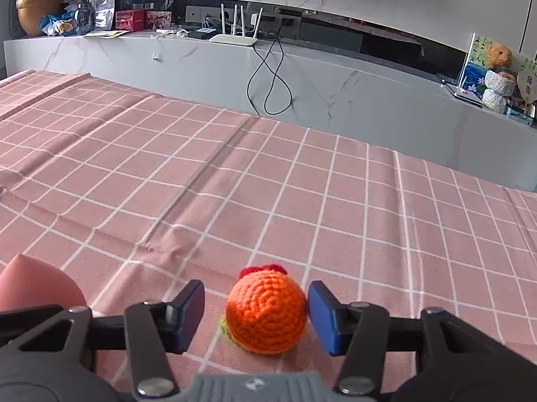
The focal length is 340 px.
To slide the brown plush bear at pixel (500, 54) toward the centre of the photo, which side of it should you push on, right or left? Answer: right
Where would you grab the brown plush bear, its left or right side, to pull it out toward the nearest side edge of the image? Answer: right
